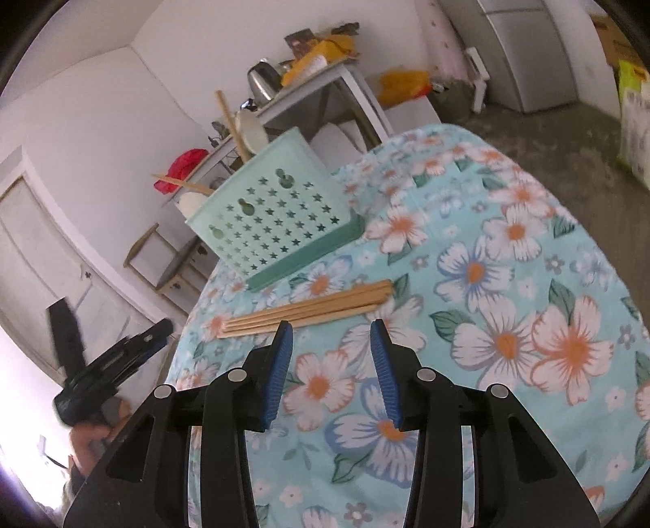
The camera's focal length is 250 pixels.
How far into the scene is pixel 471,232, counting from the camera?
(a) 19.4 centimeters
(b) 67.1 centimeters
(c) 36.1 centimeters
a

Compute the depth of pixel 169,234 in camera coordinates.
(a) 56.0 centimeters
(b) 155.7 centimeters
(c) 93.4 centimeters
b

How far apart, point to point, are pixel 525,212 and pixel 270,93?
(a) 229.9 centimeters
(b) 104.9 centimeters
b

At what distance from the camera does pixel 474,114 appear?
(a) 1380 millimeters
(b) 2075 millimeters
a

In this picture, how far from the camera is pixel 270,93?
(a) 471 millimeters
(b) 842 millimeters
b

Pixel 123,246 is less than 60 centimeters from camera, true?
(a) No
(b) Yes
a

